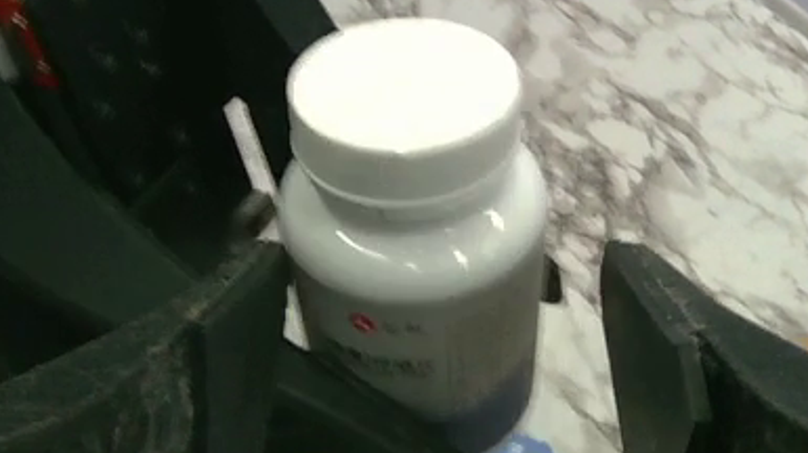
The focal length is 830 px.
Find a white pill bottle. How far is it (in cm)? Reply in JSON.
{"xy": [416, 196], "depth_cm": 12.9}
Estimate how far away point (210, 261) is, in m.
0.199
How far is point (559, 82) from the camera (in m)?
0.690
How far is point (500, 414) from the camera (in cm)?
16.8
